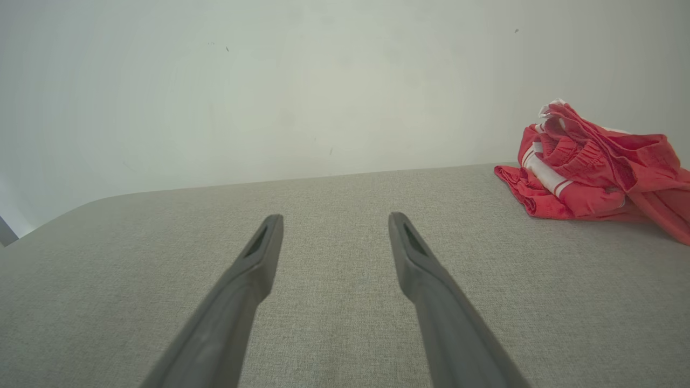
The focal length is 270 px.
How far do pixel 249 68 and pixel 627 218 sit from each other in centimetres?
67.1

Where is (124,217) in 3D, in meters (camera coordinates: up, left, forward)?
(-0.006, 0.352, 0.413)

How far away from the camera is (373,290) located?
23.1 cm

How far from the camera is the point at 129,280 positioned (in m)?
0.277

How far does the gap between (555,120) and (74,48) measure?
0.999 metres

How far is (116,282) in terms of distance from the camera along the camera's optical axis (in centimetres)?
27.7

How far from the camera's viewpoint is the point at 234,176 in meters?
0.706

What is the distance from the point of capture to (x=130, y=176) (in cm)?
75.2

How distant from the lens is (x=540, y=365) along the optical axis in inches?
6.58

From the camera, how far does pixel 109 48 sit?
59.2 centimetres

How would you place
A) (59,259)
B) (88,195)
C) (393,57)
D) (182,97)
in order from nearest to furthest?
1. (59,259)
2. (393,57)
3. (182,97)
4. (88,195)

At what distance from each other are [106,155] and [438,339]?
98.5cm

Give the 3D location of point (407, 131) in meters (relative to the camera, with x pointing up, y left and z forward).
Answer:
(0.186, -0.139, 0.595)

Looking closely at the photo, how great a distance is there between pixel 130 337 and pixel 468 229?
33.6 cm

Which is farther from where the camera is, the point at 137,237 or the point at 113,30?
the point at 113,30

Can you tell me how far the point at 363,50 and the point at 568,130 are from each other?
39.6 cm

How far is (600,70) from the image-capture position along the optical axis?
0.494 metres

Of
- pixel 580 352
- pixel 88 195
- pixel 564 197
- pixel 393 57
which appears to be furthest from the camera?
pixel 88 195

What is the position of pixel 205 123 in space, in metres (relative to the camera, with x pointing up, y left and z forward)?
(0.221, 0.343, 0.646)

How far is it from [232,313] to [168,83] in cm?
74.5

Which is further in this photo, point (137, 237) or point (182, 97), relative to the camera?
point (182, 97)

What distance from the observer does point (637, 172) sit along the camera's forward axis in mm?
224

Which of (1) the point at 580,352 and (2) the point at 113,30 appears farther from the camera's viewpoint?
(2) the point at 113,30
